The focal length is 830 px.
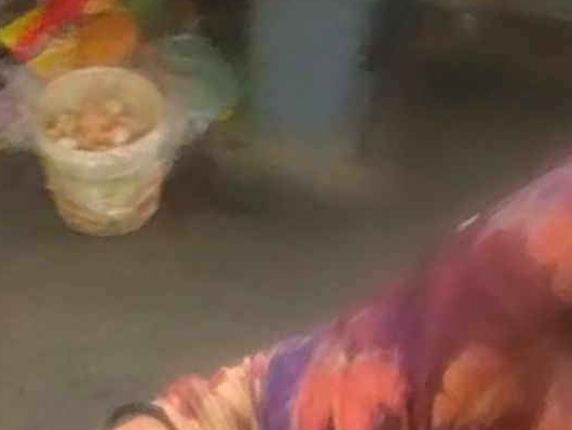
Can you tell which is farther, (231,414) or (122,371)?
(122,371)

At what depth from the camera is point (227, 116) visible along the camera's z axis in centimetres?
212.0

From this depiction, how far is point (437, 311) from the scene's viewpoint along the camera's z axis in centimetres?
26.2

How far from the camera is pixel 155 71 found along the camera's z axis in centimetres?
208.0

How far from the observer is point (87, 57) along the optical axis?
1.973 m

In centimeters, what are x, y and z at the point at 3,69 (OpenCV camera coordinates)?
(-67.9, -34.9, 196.4)

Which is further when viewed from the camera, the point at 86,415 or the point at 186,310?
the point at 186,310

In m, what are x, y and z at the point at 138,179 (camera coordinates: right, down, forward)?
(-0.307, -0.073, 1.716)

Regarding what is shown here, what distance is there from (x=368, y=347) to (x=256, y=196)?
66.70 inches

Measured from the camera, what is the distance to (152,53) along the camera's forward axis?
203.2cm

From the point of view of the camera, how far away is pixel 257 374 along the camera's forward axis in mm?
386

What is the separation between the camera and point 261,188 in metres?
2.002

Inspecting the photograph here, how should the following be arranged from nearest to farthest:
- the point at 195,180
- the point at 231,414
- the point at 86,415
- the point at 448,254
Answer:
the point at 448,254 → the point at 231,414 → the point at 86,415 → the point at 195,180

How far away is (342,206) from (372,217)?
0.274ft

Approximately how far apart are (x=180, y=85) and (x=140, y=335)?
0.765 m

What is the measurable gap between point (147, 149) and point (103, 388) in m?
0.504

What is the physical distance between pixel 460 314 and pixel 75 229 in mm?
1648

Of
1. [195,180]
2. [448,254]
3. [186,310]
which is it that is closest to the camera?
[448,254]

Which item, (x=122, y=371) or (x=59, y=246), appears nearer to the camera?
(x=122, y=371)

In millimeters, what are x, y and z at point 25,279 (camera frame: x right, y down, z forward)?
(-554, 136, 1733)

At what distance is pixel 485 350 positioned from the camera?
231 mm

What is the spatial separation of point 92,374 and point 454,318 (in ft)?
4.460

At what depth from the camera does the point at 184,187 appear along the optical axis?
74.22 inches
